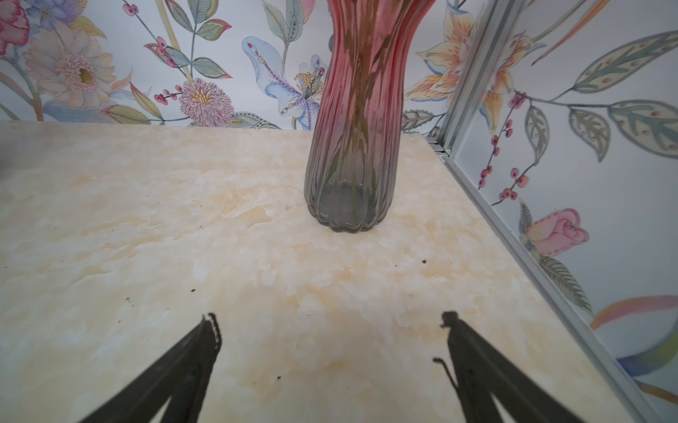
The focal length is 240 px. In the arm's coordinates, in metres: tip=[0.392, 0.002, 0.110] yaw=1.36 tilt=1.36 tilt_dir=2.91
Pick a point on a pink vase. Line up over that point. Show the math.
Pink vase: pixel (349, 185)
Going straight down, the gripper lands at: (321, 407)
Gap right in the image ≈ 0.019 m
Gap up in the image ≈ 0.149 m
Image right, in the arm's axes = (cos(yaw), sin(yaw)) = (cos(1.36), sin(1.36)) = (0.209, 0.978)
Image up, in the arm's axes = (-sin(yaw), cos(yaw)) = (-0.978, 0.209)
Move = gap right × image right + gap up × image up = 0.019 × (0.209, 0.978) + 0.149 × (-0.978, 0.209) = (-0.142, 0.050) m
Target = tip + move = (0.392, 0.002) + (-0.142, 0.050) = (0.250, 0.052) m
Distance to move = √((-0.142)² + 0.050²) = 0.151 m
Already lined up (within 0.02 m)? 0.151 ≥ 0.02, so no
